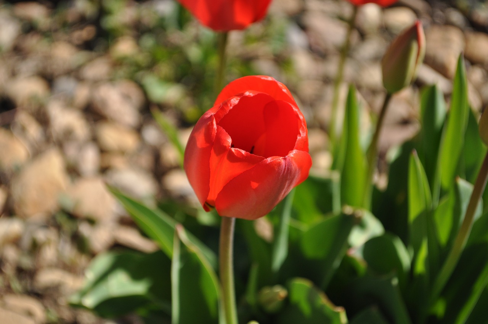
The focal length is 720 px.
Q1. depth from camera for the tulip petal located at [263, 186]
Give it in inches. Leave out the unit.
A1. 11.2

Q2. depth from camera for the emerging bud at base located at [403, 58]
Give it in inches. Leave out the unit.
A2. 13.7

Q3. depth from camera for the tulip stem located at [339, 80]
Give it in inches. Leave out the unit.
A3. 18.3

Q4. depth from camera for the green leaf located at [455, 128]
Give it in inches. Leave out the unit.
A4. 15.4

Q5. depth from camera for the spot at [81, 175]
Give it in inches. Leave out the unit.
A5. 23.7

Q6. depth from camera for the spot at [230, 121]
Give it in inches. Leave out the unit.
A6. 12.2

